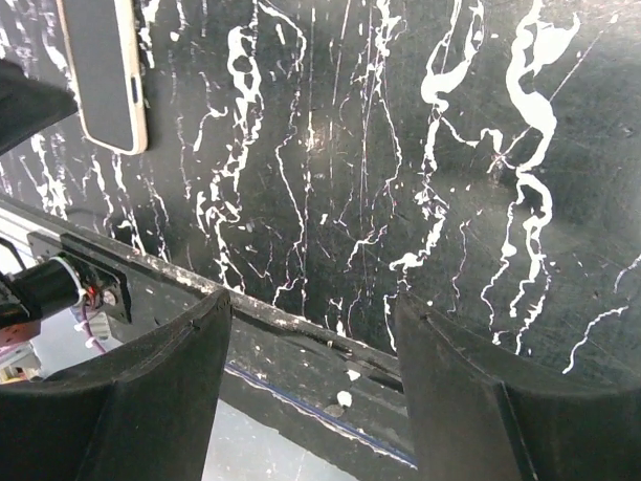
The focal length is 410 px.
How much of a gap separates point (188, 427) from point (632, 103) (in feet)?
0.663

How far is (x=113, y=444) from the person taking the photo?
6.3 cm

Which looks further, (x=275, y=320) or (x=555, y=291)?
(x=275, y=320)

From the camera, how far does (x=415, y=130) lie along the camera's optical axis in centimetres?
22.0

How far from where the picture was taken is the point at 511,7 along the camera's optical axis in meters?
0.178

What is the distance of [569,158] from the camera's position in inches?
7.38

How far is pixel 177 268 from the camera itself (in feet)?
1.271

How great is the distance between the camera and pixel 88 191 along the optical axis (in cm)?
42.1

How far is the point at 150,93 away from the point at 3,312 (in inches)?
10.96

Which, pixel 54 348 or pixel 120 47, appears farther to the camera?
pixel 54 348

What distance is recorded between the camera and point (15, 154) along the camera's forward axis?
47.8cm

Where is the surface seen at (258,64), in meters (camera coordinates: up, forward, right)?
(0.109, 0.256, -0.039)

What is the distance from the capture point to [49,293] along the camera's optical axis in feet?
1.499

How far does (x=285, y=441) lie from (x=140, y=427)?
14.52 inches

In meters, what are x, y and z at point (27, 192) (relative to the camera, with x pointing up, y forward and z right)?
(0.059, 0.498, -0.361)

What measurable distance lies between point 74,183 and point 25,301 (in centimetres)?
14.0

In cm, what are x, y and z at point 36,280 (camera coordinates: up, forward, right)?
(-4.5, 45.2, -32.0)

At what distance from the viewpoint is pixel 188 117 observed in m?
0.305

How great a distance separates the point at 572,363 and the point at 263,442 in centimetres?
31.7

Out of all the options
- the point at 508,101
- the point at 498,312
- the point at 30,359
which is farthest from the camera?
the point at 30,359

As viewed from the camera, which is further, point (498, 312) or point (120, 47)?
point (120, 47)

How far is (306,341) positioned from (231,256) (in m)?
0.093

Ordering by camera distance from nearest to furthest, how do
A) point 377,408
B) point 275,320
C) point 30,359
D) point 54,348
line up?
1. point 377,408
2. point 275,320
3. point 54,348
4. point 30,359
